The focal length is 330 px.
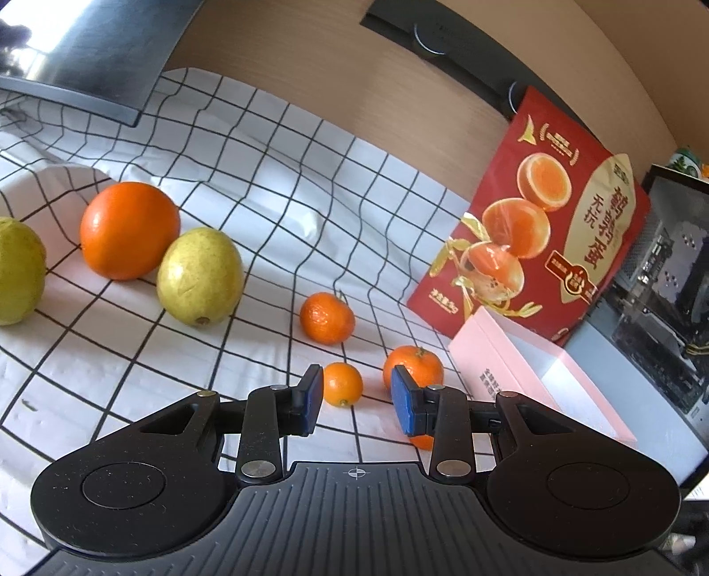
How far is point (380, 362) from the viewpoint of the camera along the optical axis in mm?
295

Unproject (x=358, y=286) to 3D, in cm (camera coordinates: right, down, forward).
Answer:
(0.4, -0.7, 40.2)

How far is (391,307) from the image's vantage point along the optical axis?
417mm

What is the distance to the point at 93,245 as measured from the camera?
0.159 m

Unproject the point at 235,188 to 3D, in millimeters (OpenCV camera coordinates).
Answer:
(-132, -114, 338)

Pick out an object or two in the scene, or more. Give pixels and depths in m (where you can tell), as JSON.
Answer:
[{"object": "checked cloth", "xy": [266, 177], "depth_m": 0.342}, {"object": "dark screen", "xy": [89, 53]}, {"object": "red printed bag", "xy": [532, 235], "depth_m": 0.367}, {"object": "pink box", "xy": [532, 372], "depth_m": 0.262}, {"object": "computer case", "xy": [665, 288]}, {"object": "tiny mandarin", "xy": [342, 384], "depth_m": 0.207}]

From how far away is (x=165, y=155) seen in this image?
1.010 feet

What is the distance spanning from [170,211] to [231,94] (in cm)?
23.7

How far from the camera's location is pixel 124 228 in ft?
0.555

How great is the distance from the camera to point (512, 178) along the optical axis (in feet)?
1.176

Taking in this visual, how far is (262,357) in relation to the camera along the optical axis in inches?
8.68

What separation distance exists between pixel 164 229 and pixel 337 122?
0.907ft

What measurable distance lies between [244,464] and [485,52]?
0.492 m

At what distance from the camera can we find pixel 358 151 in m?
0.400

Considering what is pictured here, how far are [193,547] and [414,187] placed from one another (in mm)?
442

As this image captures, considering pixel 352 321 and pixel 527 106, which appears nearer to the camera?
pixel 352 321

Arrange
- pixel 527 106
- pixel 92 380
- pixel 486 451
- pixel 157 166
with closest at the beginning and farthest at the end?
1. pixel 92 380
2. pixel 486 451
3. pixel 157 166
4. pixel 527 106

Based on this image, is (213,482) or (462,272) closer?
(213,482)
